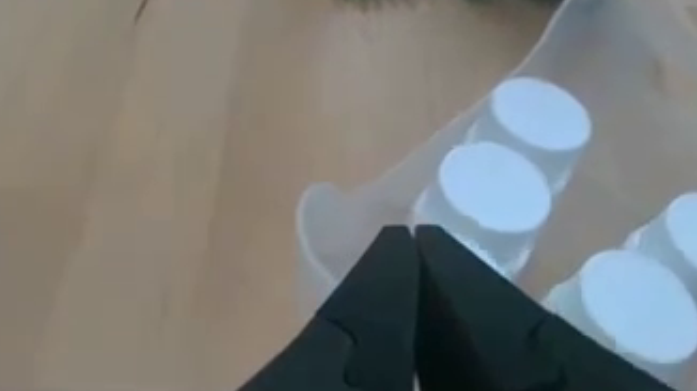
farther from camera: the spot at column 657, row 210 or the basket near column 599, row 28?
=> basket near column 599, row 28
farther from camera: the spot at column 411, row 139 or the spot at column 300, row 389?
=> spot at column 411, row 139
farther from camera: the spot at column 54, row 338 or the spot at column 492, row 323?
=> spot at column 54, row 338
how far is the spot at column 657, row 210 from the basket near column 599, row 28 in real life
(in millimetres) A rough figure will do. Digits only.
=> 140
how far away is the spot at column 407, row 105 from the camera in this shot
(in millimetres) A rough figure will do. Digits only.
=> 338
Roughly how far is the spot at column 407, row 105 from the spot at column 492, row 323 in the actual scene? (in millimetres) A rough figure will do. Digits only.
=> 269
